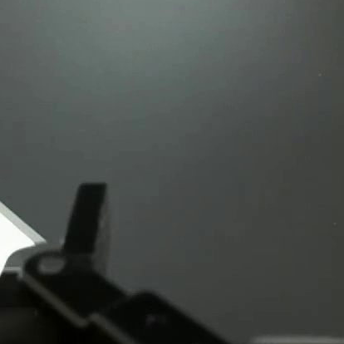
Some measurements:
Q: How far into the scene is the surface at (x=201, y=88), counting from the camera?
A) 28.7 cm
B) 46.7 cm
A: B
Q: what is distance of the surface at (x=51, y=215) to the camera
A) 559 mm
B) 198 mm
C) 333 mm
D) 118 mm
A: A
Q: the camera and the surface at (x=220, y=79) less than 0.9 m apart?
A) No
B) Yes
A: B
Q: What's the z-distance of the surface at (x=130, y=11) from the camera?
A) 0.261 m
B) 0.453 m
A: B
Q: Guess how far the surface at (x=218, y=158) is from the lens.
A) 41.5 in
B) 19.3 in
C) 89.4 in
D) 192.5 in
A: B
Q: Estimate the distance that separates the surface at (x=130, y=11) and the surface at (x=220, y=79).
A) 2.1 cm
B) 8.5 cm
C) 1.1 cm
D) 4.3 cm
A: B
